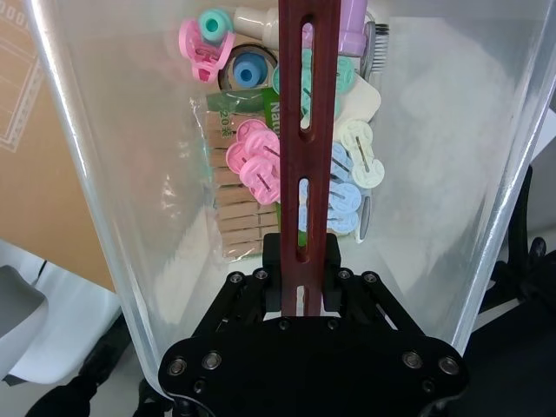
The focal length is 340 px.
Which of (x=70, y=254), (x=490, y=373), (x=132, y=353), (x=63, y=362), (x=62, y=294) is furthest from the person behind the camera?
(x=132, y=353)

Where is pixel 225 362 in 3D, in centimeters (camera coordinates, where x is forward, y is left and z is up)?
(10.9, 1.6, -4.9)

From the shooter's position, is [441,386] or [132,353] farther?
[132,353]

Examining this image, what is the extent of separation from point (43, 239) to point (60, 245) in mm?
23

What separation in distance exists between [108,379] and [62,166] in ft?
3.57

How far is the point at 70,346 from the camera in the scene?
0.87 metres

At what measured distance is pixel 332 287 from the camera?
15.5 centimetres

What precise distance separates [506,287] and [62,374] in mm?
1231

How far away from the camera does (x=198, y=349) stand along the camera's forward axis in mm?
113

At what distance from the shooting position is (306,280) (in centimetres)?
16.0

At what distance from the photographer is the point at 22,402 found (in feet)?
4.05

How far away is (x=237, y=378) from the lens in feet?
0.34

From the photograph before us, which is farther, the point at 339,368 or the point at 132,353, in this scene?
the point at 132,353

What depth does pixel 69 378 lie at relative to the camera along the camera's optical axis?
3.635 ft

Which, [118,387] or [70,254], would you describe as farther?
[118,387]

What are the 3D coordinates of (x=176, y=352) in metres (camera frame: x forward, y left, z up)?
(0.113, 0.033, -0.047)

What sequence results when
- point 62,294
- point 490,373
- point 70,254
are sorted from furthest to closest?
point 62,294, point 490,373, point 70,254

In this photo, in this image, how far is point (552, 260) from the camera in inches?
24.93

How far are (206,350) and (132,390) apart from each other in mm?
1407

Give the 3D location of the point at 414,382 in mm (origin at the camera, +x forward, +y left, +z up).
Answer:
(101, -41, -52)

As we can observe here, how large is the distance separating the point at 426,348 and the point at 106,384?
1.43 metres

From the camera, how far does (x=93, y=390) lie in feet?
3.49
